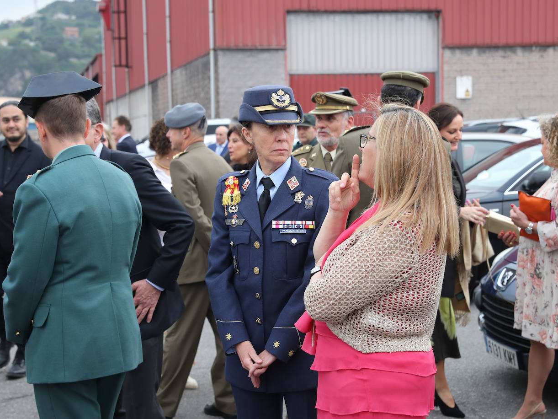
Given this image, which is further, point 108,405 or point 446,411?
point 446,411

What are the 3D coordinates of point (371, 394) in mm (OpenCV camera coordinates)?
(328, 653, 2196)

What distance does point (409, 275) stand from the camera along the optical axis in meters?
2.17

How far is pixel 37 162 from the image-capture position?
5.30 m

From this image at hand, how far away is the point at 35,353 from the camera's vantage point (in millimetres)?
2389

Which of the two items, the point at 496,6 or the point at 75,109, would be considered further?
the point at 496,6

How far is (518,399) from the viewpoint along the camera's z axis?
4.60 meters

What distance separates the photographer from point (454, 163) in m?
4.19

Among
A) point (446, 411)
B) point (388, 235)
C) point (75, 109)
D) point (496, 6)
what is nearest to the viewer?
point (388, 235)

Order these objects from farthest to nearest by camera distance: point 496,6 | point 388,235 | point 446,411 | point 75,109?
point 496,6, point 446,411, point 75,109, point 388,235

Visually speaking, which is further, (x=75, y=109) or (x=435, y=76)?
(x=435, y=76)

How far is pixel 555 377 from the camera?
435 centimetres

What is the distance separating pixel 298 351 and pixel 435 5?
17.2 metres

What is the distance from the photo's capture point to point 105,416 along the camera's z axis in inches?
104

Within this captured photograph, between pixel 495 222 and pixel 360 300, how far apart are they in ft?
8.78

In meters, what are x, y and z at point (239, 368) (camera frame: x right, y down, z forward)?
(-0.18, 0.72, 2.82)

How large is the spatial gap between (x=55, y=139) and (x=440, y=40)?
57.3ft

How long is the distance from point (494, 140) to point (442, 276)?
6.18m

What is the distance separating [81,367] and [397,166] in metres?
1.41

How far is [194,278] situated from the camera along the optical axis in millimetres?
4369

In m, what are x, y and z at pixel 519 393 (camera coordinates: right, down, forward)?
(1.82, 1.39, 4.70)

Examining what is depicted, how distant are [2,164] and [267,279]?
3.53 meters

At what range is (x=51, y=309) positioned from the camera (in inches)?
93.5
